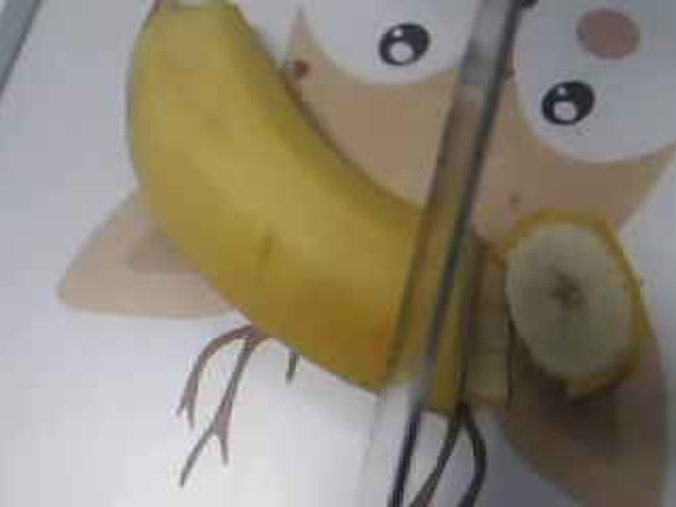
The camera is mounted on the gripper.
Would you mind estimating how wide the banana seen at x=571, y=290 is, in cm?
About 2.5 cm.
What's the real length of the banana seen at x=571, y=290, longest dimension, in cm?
About 3.7 cm, I think.
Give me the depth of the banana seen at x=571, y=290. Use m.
Close to 0.204 m.
